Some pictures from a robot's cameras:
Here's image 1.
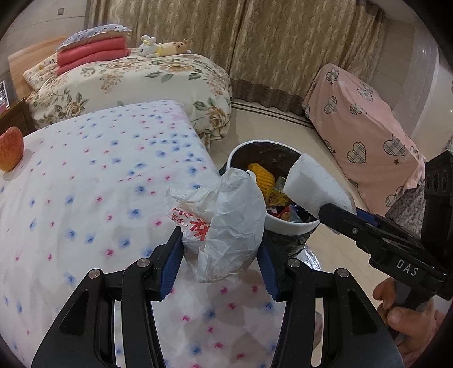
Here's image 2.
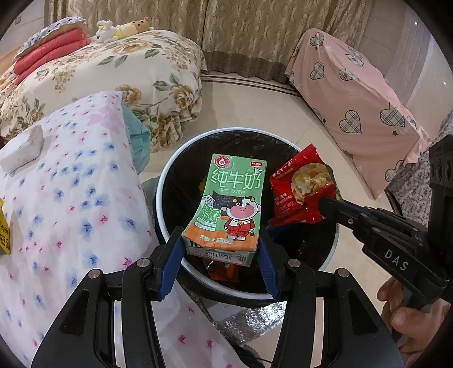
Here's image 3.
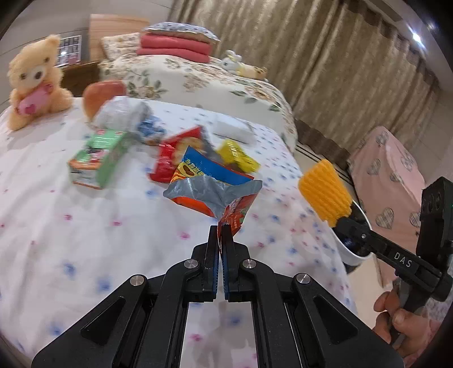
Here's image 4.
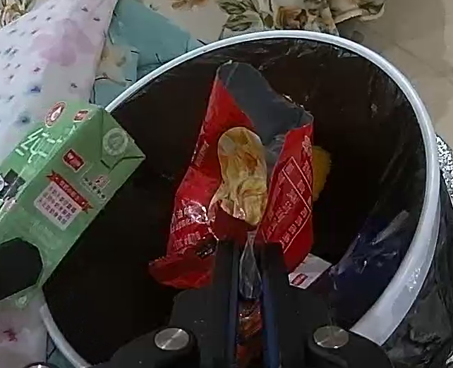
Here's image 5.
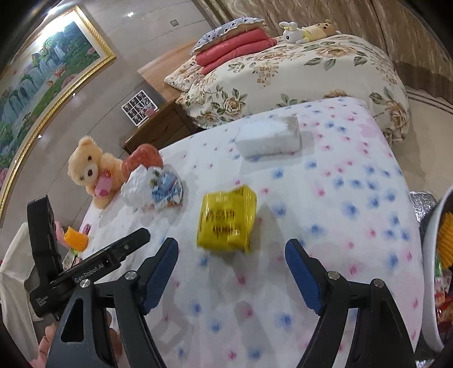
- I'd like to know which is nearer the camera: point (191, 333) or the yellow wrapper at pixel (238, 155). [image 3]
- Point (191, 333), I think.
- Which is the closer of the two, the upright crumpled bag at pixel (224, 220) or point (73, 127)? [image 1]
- It looks like the upright crumpled bag at pixel (224, 220) is nearer.
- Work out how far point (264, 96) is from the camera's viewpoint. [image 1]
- It's roughly 180 cm from the lens.
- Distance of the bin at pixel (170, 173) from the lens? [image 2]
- It's 18 cm away.
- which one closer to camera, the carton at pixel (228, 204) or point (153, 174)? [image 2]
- The carton at pixel (228, 204), I think.
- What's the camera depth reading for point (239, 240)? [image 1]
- 8 cm.
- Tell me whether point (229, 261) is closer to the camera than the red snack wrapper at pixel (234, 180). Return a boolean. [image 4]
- True
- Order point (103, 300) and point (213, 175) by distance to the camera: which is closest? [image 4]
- That's point (213, 175).
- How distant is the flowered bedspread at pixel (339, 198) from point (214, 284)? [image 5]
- They're about 14 cm apart.
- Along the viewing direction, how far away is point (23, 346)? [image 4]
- That's 19 cm.
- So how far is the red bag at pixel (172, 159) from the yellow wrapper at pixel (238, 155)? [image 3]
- About 8 cm.
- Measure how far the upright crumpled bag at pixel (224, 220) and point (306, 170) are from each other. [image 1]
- My estimate is 9 cm.
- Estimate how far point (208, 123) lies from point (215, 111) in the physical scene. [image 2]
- Looks like 15 cm.
